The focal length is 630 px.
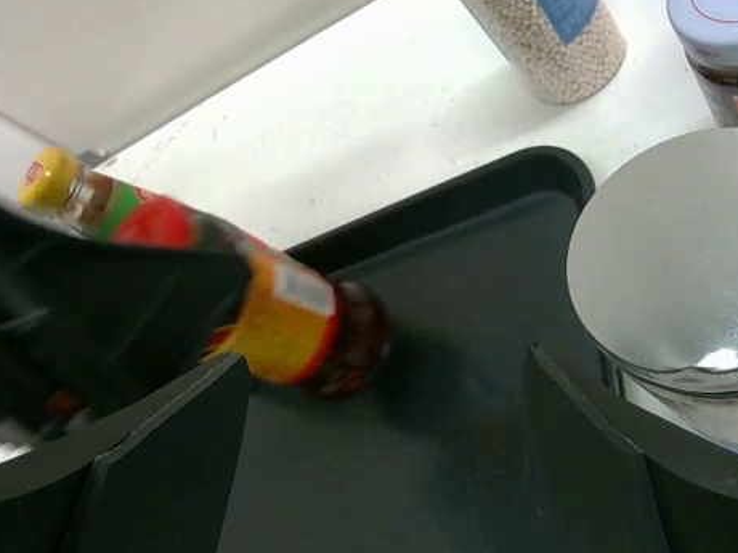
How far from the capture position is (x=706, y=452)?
8.2 cm

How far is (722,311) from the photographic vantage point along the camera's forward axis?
0.393 ft

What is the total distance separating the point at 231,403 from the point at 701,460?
9.3 cm

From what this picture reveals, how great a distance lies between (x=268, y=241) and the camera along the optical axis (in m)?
0.507

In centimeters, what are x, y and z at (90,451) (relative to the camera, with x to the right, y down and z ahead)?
(-3.9, 2.4, 8.9)

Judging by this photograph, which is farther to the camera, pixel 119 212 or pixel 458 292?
pixel 458 292

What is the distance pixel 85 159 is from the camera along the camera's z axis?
910 mm

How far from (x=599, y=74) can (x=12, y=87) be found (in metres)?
0.724

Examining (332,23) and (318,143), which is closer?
(318,143)

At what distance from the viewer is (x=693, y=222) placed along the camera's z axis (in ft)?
0.426

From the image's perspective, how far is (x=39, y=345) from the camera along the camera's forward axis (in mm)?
188

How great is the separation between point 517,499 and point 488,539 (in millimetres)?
23

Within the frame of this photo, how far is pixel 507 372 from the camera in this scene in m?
0.313

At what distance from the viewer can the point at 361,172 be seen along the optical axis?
464 mm

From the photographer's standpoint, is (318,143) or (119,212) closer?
(119,212)

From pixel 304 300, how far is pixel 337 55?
0.335 m

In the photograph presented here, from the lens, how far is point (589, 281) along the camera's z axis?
13.9cm

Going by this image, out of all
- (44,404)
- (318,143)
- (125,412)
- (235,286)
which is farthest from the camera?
(318,143)

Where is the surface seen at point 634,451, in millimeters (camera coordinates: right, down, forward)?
(36, 24, 83)

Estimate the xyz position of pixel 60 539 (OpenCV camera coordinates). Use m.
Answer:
(-0.034, 0.029, 0.071)

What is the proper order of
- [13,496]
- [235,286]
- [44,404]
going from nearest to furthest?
[13,496], [44,404], [235,286]

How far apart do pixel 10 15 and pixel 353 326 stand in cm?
59.3

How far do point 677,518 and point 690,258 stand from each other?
77 mm
